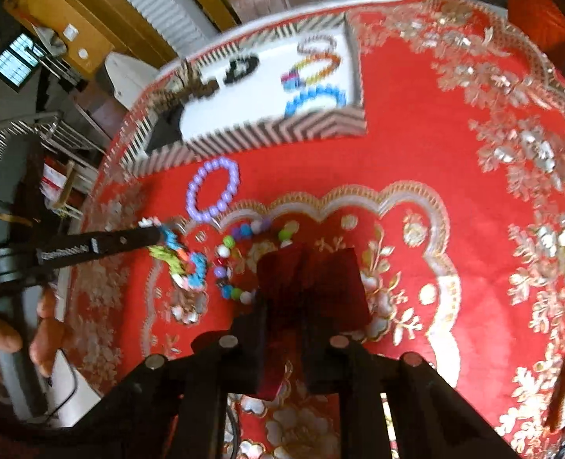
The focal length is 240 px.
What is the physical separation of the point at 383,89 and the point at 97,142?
2550 mm

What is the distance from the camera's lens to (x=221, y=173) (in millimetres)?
236

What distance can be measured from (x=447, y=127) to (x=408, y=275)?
0.453 ft

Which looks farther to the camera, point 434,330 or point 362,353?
point 434,330

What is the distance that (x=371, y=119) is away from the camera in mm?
193

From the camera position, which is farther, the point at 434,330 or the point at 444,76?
the point at 444,76

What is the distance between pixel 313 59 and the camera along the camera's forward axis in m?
0.254

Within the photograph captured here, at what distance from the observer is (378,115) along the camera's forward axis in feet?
0.630

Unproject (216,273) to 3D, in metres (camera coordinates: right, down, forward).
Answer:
(-0.053, 0.036, 0.186)

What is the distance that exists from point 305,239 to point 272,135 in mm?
103

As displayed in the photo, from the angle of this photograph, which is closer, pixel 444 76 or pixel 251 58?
pixel 444 76

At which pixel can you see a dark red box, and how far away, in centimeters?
(313, 283), 11.8 centimeters

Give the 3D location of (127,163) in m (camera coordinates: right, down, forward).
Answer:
(-0.232, -0.100, 0.295)

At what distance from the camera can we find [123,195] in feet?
1.050

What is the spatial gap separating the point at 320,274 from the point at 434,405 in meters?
0.084

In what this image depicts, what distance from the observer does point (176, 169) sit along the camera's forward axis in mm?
276

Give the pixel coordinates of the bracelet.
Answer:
(180, 260)

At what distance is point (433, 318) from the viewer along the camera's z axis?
0.405 feet

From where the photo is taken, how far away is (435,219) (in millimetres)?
144
